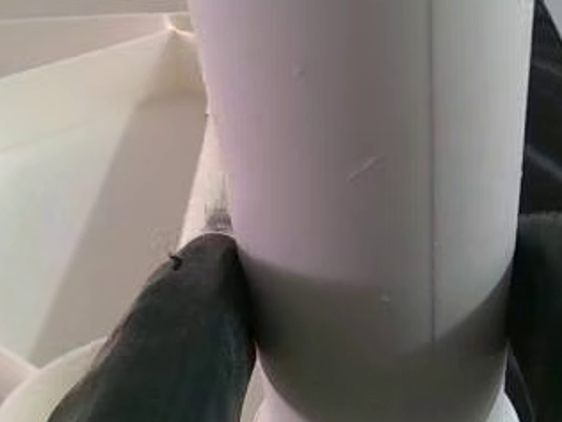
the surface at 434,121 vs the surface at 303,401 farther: the surface at 303,401
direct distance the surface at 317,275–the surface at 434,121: 2.1 cm
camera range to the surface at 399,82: 6.4 cm
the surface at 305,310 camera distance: 8.0 cm
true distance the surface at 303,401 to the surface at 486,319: 2.4 cm
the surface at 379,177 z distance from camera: 6.8 cm
